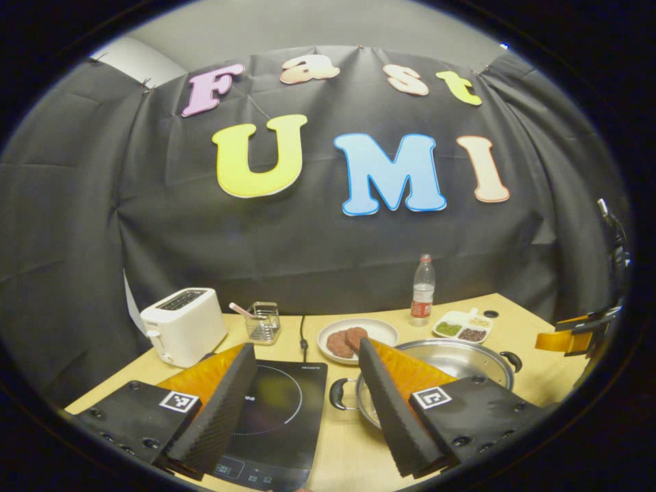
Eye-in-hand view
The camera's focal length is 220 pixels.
Where along the depth axis is the point at 441,201, counting from the camera?
Answer:
69.9 centimeters
Report the depth value at the point at 272,296.
Answer:
73.0 centimeters
what is distance of the point at 314,129 to the camera
Answer:
66.4 centimeters
